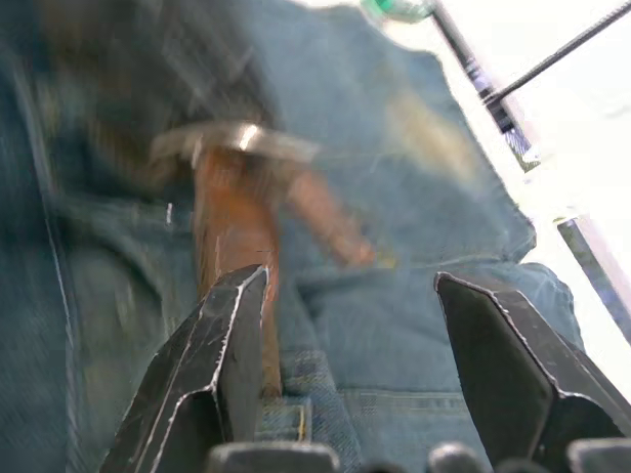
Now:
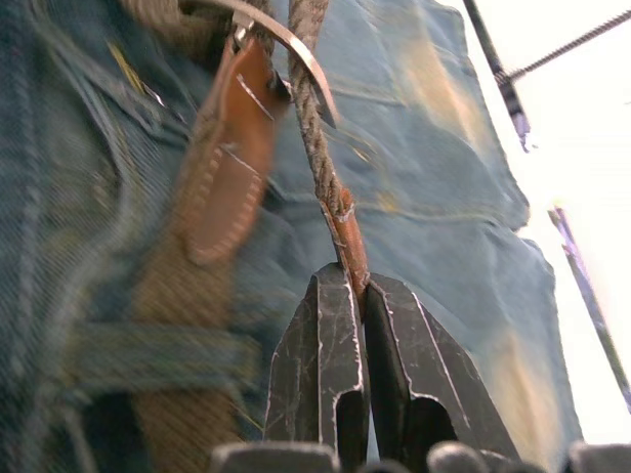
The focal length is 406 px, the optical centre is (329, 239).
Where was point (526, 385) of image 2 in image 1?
hidden
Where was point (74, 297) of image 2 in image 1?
[112, 420]
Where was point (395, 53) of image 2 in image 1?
[379, 108]
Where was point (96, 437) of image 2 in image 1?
out of view
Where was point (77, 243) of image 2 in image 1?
[110, 368]
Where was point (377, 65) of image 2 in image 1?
[363, 124]
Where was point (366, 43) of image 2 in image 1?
[350, 107]
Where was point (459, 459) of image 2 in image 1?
on the gripper
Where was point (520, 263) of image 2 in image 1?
[530, 290]
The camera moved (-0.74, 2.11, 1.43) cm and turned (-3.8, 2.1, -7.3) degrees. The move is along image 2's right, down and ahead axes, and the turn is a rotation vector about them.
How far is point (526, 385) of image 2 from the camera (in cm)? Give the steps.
Same point in image 1: hidden, so can't triangulate
Estimated depth ~ 30.3 cm
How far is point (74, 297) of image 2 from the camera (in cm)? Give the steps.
Same point in image 1: (112, 420)
Lens distortion: small
Corrected for the turn = (112, 420) rotated by (3.8, -2.1, 7.3) degrees = (79, 363)
Parallax in y = 363 - 297 = 66 px
Pixels from centre = 363 - 239 = 124 px
Depth = (focal length * move down - pixels from centre * move ahead) / parallax = (406 * 2.11 - 124 * 1.43) / 66 = (856.66 - 177.32) / 66 = 679.34 / 66 = 10.3 cm
